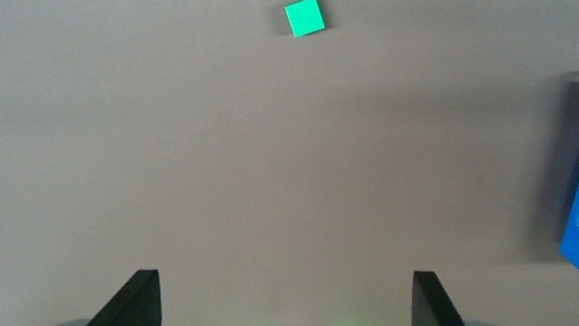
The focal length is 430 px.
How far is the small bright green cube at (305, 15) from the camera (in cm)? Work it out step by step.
Real span ≈ 3.6 cm
Edges: (289, 21), (320, 11)
Apparent span = √((320 - 289)² + (21 - 11)²) = 33 px
Depth = focal length · real span / apparent span = 430 · 3.6 / 33 = 46.9 cm
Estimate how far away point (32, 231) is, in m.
0.615
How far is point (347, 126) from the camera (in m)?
0.544
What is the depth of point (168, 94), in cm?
53.5
